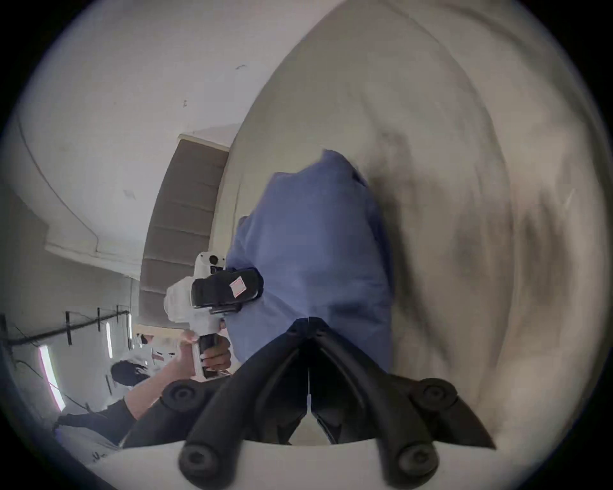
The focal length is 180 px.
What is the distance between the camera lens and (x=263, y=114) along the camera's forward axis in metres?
0.442

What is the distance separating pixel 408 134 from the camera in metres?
0.097

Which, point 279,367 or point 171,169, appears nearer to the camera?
point 279,367

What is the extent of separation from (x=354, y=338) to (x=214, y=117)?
1246 millimetres

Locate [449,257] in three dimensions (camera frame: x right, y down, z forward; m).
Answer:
(0.074, 0.006, 0.075)

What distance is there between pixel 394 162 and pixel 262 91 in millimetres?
921

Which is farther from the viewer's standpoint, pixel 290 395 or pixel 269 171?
pixel 269 171

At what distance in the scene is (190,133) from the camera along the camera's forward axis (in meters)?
0.896

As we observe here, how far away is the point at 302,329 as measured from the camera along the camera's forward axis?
90 millimetres

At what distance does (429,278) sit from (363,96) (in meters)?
0.173

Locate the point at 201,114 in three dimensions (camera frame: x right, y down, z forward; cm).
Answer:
(-62.6, -78.5, 77.9)

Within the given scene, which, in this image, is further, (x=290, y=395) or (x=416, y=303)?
(x=416, y=303)

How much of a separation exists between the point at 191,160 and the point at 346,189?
1170 millimetres

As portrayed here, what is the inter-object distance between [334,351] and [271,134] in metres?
0.384

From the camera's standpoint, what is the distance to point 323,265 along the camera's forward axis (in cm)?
11.5

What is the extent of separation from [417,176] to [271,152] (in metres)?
0.273

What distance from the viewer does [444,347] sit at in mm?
66

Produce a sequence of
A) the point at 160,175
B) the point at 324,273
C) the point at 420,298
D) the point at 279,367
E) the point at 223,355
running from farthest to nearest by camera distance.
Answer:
the point at 160,175 > the point at 223,355 > the point at 324,273 > the point at 420,298 > the point at 279,367

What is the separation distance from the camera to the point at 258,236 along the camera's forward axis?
17.1 cm

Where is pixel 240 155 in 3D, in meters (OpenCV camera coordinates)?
(-0.230, -0.313, 0.557)

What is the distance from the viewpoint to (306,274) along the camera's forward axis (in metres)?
0.125

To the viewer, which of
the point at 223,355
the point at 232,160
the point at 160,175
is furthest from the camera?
the point at 160,175

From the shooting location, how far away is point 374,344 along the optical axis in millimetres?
94
